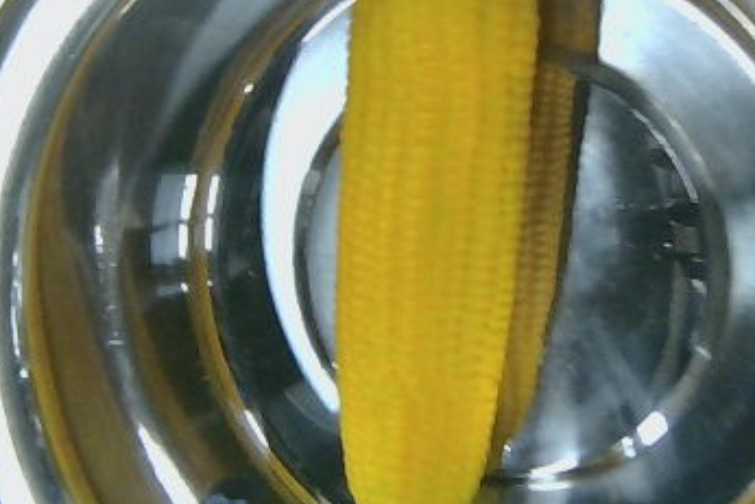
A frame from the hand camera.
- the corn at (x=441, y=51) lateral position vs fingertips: left 3 centimetres
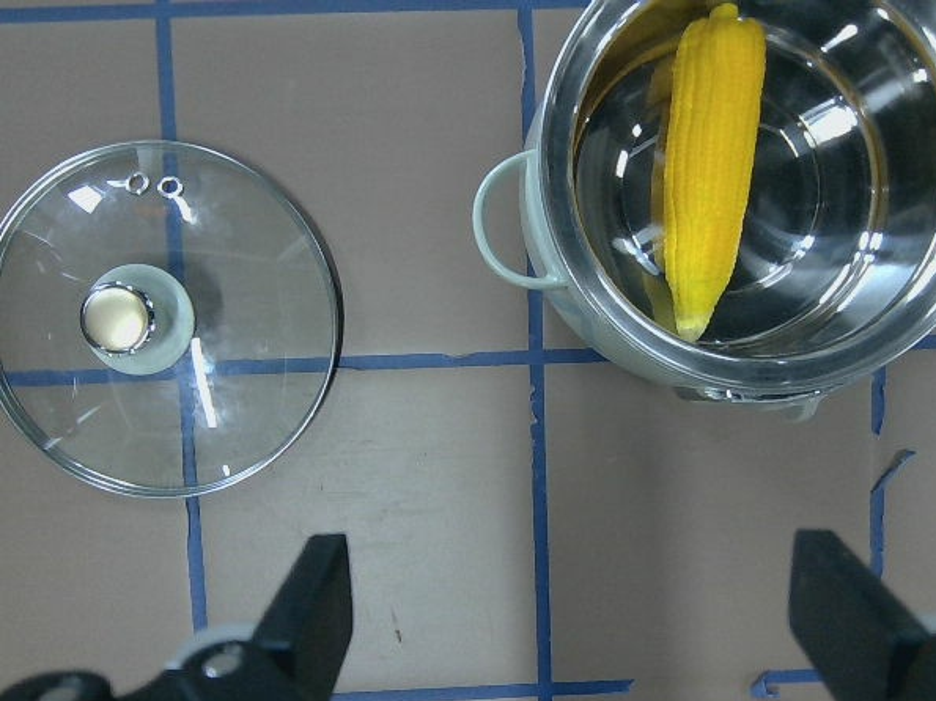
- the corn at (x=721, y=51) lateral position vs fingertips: right 9 centimetres
